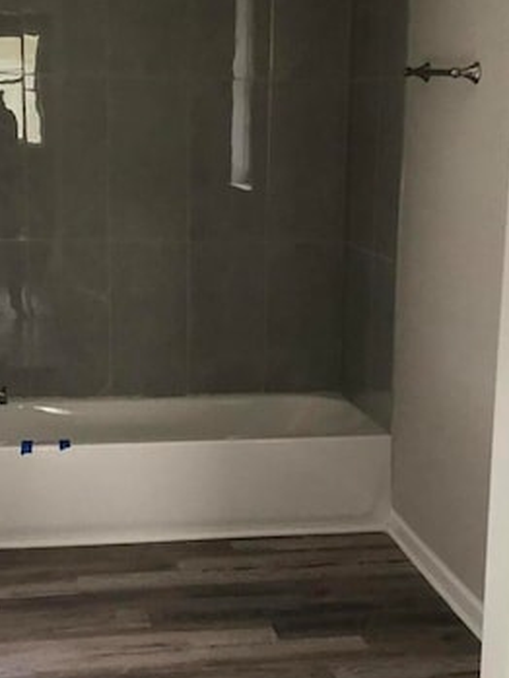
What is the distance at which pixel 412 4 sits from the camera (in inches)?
165

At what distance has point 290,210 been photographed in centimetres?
497

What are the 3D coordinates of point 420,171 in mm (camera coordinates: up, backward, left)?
(530, -4129, -528)

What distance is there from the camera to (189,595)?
3909 mm

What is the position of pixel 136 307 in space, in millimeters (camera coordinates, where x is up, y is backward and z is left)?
(118, -4938, 451)

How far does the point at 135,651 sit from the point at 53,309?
1723 mm

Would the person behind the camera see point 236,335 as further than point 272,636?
Yes

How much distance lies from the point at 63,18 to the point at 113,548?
1928 millimetres

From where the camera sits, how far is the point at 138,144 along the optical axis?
4836 mm

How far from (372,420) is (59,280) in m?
1.29

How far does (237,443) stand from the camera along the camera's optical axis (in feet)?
14.5

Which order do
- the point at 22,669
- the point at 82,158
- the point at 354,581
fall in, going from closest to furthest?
the point at 22,669 → the point at 354,581 → the point at 82,158

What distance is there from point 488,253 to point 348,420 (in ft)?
4.68

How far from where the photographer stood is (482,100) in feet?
11.7

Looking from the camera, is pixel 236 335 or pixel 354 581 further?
pixel 236 335

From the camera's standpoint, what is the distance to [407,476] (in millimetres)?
4331

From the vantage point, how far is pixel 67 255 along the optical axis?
4.85m

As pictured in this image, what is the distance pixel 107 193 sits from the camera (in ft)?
15.9

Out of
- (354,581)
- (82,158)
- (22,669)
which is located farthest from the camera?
(82,158)

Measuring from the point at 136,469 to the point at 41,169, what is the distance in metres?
1.21

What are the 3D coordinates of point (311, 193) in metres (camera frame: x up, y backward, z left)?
(0.56, -4.97, -0.22)

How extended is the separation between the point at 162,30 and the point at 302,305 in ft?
3.83

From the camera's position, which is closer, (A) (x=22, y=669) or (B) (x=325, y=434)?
(A) (x=22, y=669)
